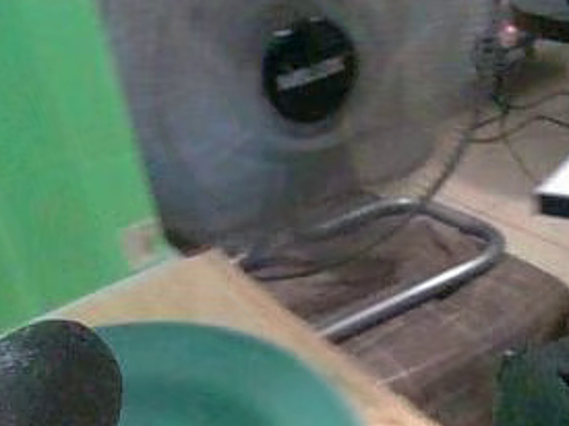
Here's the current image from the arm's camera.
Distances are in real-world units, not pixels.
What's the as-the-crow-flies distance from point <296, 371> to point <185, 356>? Approximately 52 millimeters.
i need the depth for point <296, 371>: Approximately 311 millimeters.
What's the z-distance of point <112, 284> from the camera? Approximately 476 millimeters.
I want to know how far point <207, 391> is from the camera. Approximately 322 millimeters.
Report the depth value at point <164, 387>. Approximately 332 millimeters.
